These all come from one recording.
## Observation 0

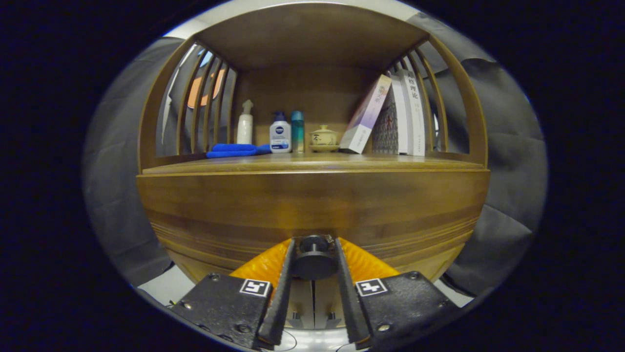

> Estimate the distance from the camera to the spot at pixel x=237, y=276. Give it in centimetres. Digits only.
7.0
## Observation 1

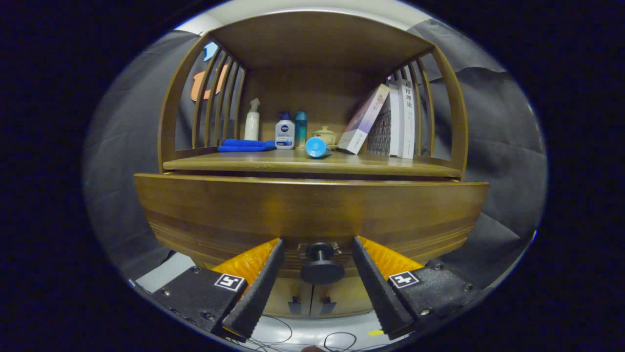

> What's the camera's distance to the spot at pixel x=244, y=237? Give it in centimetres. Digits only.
13.3
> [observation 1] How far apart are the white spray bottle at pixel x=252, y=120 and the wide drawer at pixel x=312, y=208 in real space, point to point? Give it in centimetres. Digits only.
43.8
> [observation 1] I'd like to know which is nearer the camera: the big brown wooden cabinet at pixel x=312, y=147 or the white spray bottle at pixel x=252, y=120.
big brown wooden cabinet
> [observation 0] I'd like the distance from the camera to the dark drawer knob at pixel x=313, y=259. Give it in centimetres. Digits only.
10.1
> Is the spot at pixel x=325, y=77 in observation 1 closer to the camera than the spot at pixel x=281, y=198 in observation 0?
no
